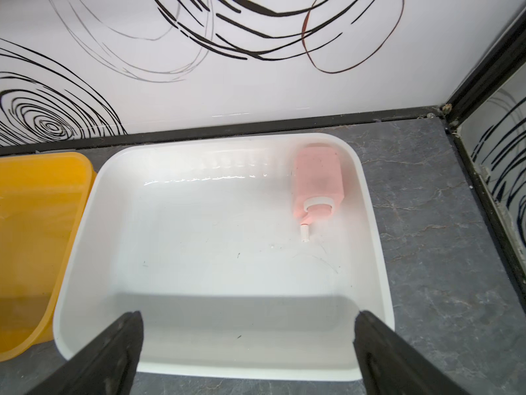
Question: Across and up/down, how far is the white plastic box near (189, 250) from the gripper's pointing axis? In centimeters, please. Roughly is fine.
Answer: Left: 9 cm, down: 12 cm

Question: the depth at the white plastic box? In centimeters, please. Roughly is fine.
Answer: About 32 cm

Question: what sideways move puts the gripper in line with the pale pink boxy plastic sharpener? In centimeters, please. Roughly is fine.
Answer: Right: 8 cm

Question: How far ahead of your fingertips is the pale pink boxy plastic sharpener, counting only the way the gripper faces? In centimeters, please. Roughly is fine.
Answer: About 17 cm

